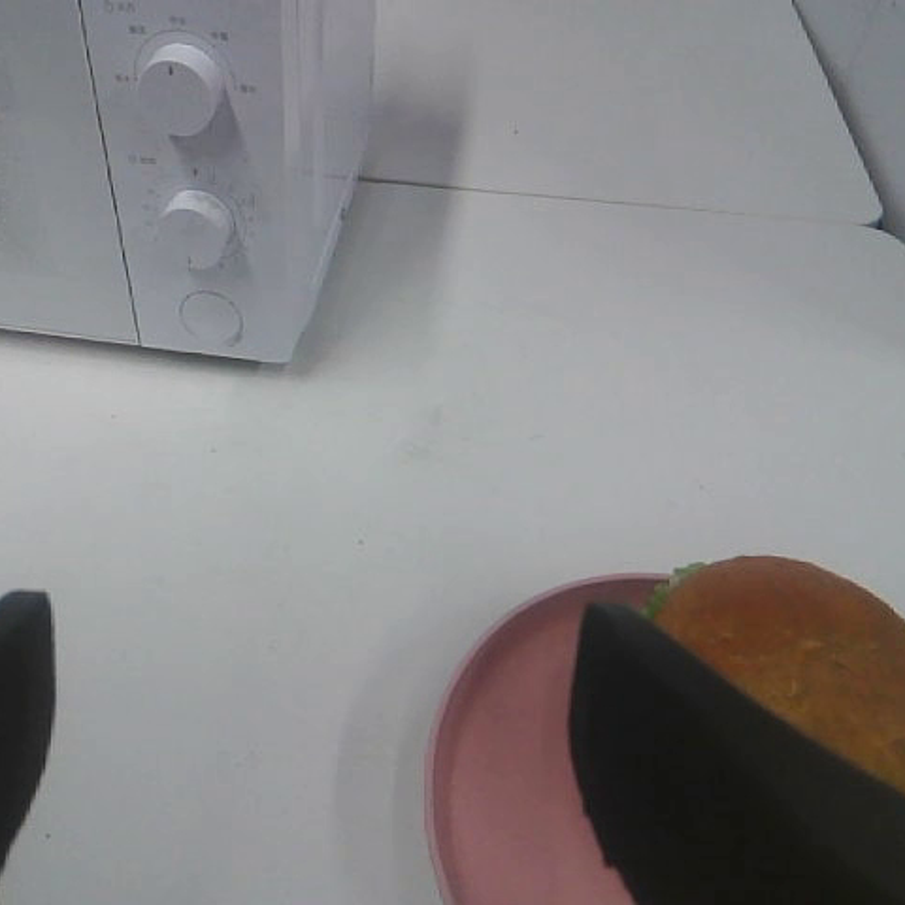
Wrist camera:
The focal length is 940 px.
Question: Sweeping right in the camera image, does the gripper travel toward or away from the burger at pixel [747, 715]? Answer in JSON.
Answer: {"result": "toward"}

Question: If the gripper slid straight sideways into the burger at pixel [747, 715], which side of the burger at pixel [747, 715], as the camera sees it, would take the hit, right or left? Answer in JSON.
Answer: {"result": "left"}

